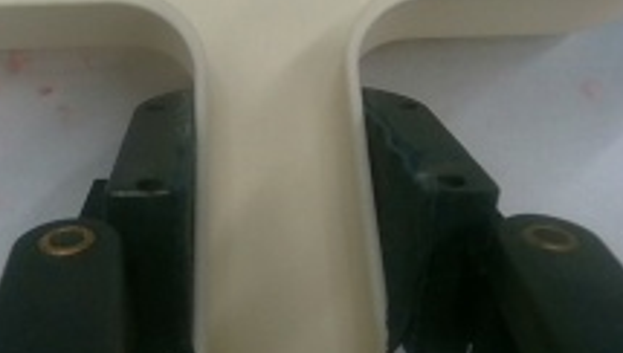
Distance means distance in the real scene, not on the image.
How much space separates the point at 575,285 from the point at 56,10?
79 mm

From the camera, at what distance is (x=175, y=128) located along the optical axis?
8.9 cm

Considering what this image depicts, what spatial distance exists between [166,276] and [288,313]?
0.031 metres

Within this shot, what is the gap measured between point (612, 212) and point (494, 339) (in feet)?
0.233

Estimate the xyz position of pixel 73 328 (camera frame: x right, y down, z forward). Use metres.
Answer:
(-0.023, 0.015, 0.058)

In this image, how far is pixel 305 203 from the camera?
0.107m

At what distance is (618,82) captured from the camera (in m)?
0.139

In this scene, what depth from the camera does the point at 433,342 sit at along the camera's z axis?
0.083 meters

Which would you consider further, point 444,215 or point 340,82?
point 340,82

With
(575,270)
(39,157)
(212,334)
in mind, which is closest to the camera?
(575,270)

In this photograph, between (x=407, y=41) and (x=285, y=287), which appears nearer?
(x=285, y=287)

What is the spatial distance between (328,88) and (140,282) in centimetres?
5.1

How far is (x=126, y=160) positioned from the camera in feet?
0.264

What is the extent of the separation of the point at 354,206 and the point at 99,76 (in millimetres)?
65

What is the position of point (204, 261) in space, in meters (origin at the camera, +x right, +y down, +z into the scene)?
(-0.017, 0.014, 0.098)

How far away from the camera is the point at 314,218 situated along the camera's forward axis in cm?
10.7

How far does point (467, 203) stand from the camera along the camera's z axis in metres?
0.077

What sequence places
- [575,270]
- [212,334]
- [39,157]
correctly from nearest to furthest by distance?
[575,270] < [212,334] < [39,157]

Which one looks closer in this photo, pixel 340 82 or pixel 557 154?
pixel 340 82

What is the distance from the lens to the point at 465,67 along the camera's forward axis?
0.451ft

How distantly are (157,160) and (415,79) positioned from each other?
0.069 m

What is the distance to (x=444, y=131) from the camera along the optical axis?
92mm

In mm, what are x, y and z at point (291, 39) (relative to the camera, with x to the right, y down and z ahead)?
(-4, -24, 112)
